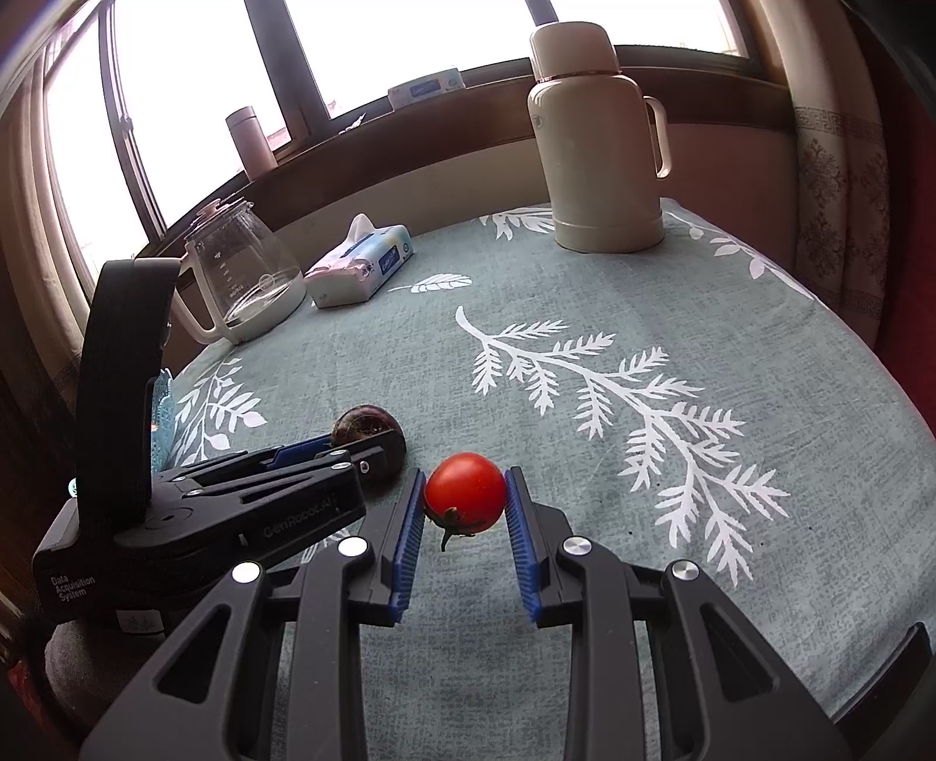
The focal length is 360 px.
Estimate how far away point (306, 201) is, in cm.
55.2
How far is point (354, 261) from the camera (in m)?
0.378
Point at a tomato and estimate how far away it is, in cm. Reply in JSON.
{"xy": [466, 492], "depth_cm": 10.7}
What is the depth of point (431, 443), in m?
0.200
